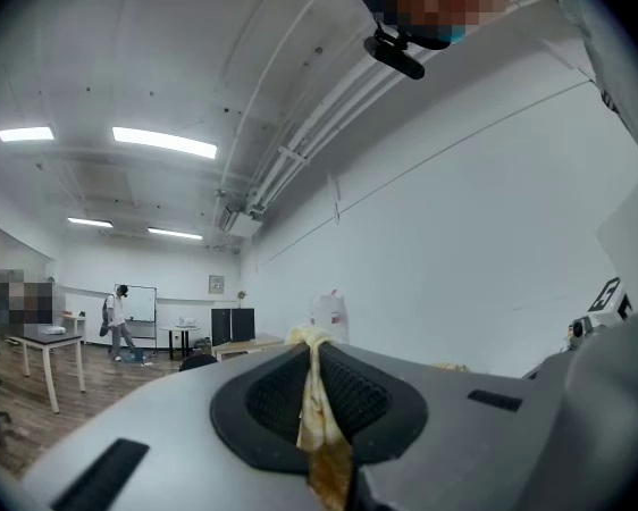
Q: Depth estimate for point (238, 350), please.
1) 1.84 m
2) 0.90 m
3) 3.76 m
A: 1
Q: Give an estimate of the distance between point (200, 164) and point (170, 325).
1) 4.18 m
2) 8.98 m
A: 1
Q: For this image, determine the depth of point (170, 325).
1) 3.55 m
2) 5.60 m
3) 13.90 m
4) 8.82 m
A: 1
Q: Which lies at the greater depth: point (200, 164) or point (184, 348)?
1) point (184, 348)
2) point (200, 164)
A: 1
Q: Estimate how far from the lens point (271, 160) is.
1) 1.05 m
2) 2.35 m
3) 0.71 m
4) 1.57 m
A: 2
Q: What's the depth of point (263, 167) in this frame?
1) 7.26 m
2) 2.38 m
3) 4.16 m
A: 2
